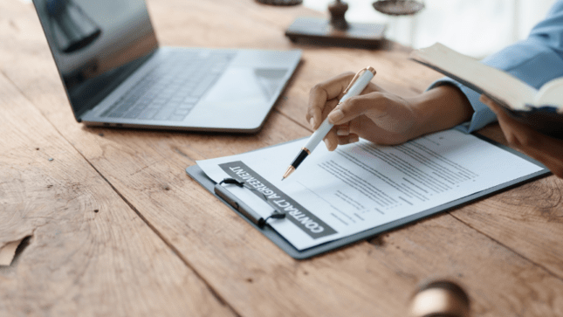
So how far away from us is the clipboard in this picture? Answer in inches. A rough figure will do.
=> 25
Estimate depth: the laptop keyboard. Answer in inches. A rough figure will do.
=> 36
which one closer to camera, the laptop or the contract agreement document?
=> contract agreement document
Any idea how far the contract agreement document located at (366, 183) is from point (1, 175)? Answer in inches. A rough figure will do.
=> 13
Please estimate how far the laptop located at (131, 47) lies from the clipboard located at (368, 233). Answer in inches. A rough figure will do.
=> 18
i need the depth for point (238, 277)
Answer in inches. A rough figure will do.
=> 24
